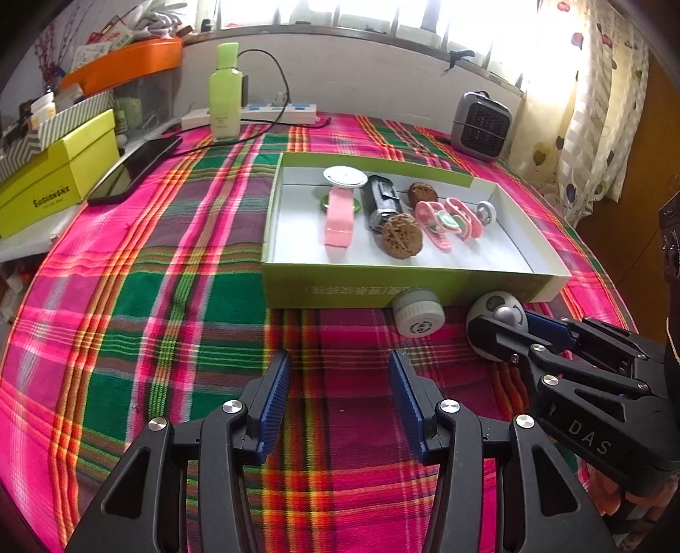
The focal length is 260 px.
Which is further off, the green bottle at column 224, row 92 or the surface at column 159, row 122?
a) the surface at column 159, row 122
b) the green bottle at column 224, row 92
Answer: a)
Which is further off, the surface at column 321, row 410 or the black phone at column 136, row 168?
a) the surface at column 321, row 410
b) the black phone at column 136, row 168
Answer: b)
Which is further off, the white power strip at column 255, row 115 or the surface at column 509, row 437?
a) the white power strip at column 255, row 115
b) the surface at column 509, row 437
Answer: a)
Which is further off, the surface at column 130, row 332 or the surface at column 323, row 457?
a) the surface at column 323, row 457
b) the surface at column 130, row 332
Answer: b)
